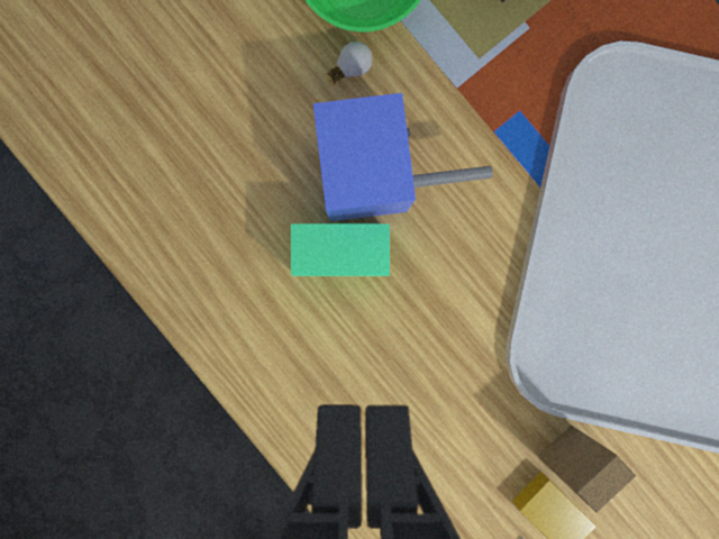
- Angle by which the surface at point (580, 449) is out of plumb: 0 deg
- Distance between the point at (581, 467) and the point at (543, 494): 58 millimetres
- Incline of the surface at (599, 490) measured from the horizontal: 0 deg
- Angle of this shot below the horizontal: 89 deg
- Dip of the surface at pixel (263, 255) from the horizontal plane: 0 deg
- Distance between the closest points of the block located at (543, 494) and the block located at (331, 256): 201 millimetres
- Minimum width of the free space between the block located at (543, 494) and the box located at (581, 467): 6 millimetres
